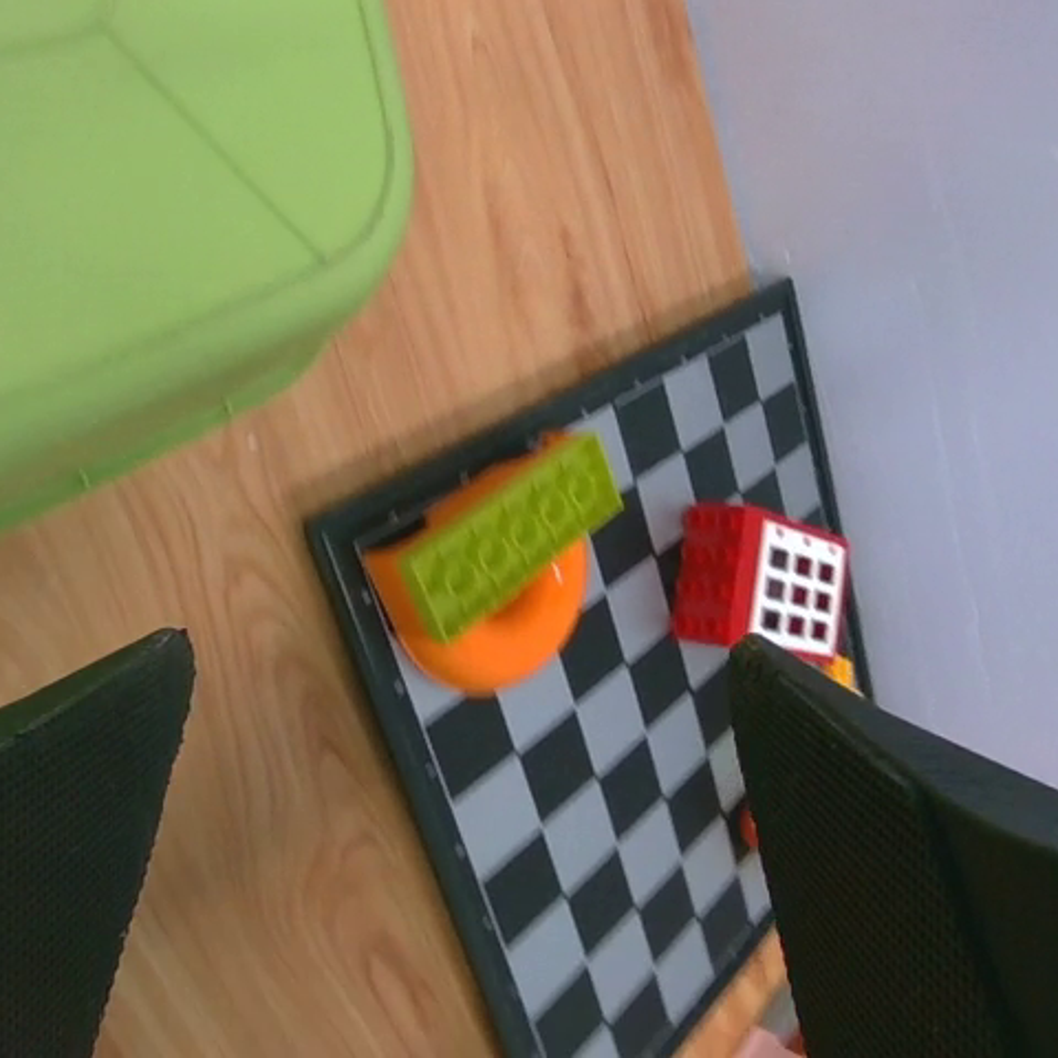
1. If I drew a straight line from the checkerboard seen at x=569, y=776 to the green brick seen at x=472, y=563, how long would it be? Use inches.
approximately 5.0 inches
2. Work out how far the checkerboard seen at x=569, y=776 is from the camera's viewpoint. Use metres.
approximately 0.395 metres
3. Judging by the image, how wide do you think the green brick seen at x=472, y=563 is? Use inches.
approximately 1.3 inches
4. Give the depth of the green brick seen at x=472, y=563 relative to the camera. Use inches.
approximately 12.5 inches
